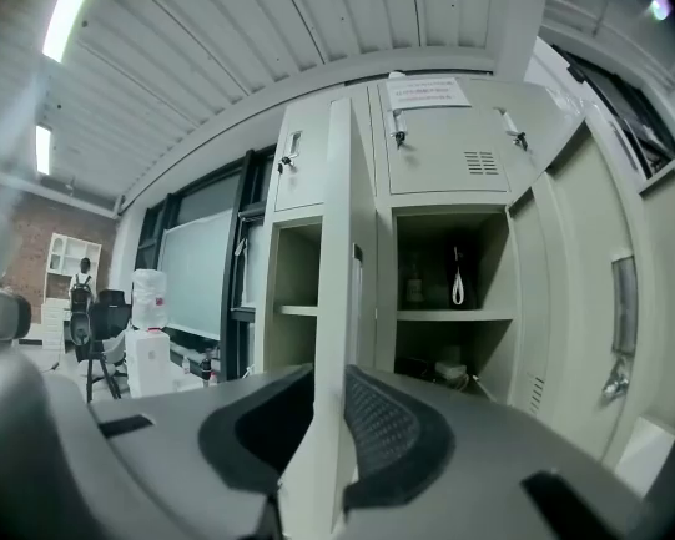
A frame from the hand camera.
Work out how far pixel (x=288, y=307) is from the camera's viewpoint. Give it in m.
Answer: Approximately 0.440 metres
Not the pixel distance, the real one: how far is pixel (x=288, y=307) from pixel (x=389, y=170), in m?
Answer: Approximately 0.394 metres
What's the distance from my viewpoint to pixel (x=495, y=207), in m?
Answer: Approximately 0.313 metres
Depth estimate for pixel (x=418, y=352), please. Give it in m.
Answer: Approximately 0.656 metres
